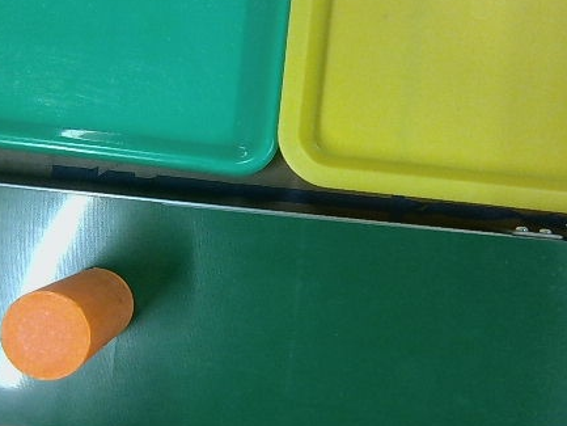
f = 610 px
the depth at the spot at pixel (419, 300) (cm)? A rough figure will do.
~37 cm
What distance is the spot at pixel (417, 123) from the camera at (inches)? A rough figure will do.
~17 in
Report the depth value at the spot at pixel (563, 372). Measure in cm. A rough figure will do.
~37 cm
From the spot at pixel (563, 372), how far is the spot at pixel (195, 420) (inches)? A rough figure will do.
~9 in
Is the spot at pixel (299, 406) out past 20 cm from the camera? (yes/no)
yes
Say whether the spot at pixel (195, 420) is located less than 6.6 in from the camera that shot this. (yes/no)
no
